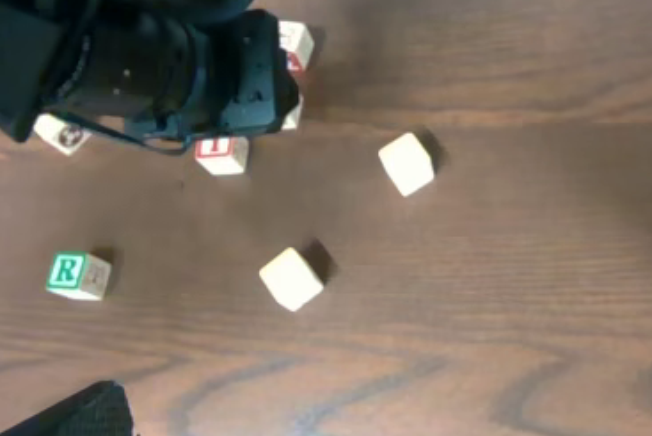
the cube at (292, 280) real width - 3.2 cm
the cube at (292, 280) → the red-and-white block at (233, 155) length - 12.0 cm
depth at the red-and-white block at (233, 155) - 45.9 cm
